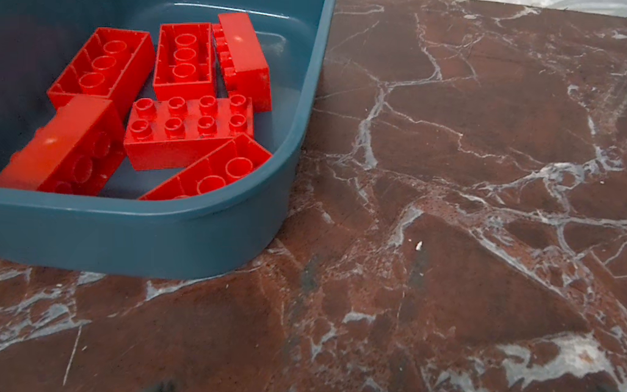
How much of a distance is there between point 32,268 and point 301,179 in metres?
0.128

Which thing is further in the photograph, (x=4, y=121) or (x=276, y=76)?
(x=276, y=76)

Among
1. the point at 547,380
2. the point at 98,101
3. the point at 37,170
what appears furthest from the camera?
the point at 98,101

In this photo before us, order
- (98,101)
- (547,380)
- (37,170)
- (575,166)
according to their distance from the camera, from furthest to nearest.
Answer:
(575,166), (98,101), (37,170), (547,380)

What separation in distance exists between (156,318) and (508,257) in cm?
17.0

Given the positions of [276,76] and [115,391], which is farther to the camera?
[276,76]

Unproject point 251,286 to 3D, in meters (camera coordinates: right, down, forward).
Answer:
(-0.027, 0.039, 0.201)

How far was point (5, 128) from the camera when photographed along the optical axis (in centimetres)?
23.0

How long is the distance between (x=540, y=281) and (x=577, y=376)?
0.143 ft

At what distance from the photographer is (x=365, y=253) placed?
0.210m

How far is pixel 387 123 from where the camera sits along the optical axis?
0.269 meters

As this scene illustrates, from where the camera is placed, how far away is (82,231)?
0.525ft

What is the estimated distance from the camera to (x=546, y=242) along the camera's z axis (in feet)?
0.699

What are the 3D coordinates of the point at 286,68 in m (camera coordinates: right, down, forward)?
(-0.018, -0.086, 0.296)

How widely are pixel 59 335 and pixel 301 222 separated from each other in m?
0.109

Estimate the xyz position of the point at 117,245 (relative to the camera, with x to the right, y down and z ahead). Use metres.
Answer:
(-0.071, 0.017, 0.167)

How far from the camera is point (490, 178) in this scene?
0.241m

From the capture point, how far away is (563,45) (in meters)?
0.336

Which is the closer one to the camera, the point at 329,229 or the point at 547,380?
the point at 547,380

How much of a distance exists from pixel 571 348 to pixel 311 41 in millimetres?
251

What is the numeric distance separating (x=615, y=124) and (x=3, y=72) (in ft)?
1.237

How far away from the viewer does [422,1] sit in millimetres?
373

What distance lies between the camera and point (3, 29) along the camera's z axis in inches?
8.88
